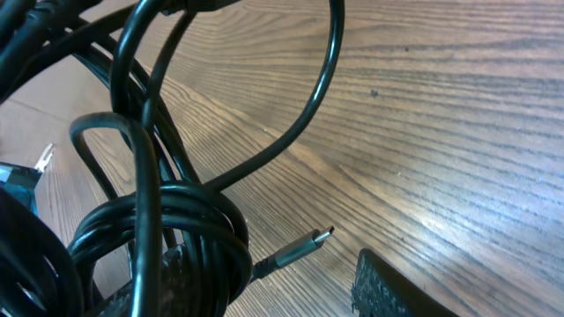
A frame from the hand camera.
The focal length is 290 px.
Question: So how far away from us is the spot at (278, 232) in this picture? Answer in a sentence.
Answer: In this image, the depth of the spot at (278, 232) is roughly 23.8 cm.

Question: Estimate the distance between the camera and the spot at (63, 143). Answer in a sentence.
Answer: In this image, the depth of the spot at (63, 143) is roughly 70.4 cm.

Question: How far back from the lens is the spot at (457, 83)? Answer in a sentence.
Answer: Along the camera's viewing axis, the spot at (457, 83) is 18.7 cm out.

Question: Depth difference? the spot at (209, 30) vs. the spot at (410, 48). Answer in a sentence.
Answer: Behind the spot at (410, 48), at a greater camera distance, sits the spot at (209, 30), by 20.0 cm.

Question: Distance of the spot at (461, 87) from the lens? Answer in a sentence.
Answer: From the viewpoint of this photo, the spot at (461, 87) is 18.4 cm away.

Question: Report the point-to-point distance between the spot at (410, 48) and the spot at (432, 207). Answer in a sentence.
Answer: The distance of the spot at (410, 48) from the spot at (432, 207) is about 11.9 cm.

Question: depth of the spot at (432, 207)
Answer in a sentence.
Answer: The camera sees the spot at (432, 207) at a depth of 17.5 cm.

